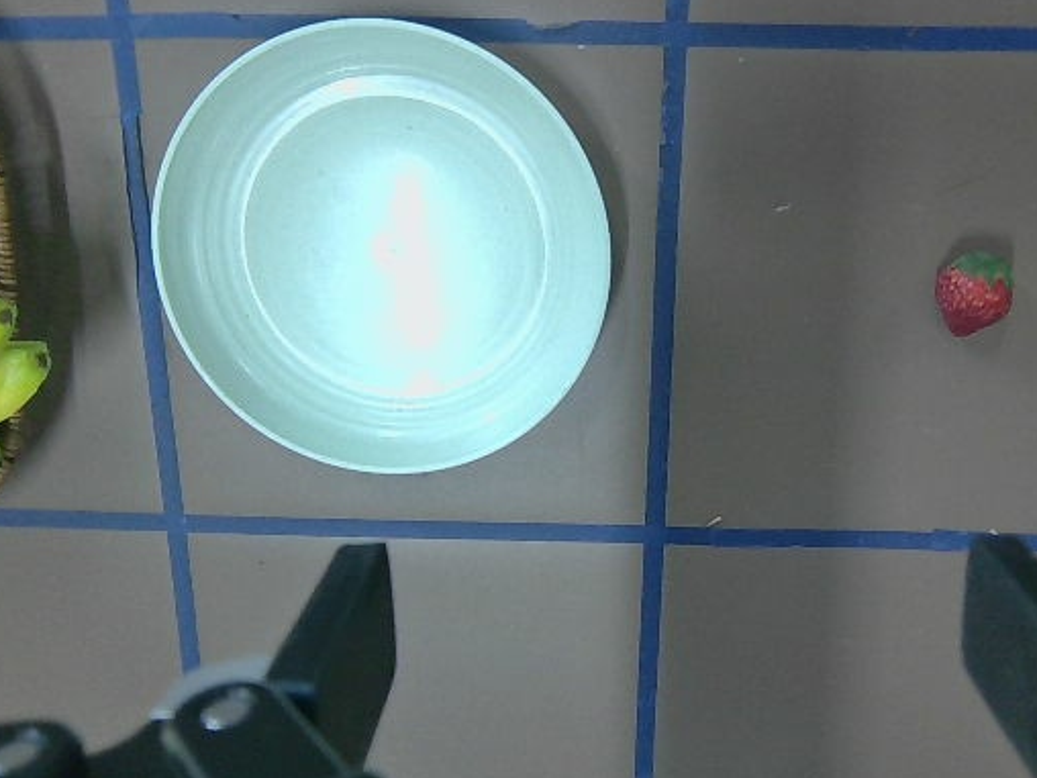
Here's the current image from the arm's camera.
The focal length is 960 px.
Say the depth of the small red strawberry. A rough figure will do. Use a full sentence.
Looking through the camera, the small red strawberry is about 0.41 meters away.
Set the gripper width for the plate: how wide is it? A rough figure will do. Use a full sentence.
The breadth of the plate is about 0.20 meters.
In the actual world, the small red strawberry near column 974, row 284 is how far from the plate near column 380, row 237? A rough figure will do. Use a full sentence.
The 3D distance between the small red strawberry near column 974, row 284 and the plate near column 380, row 237 comes to 0.26 meters.
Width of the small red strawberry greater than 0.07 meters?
No
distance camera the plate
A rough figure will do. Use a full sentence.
The distance between the lens and the plate is 0.43 meters.
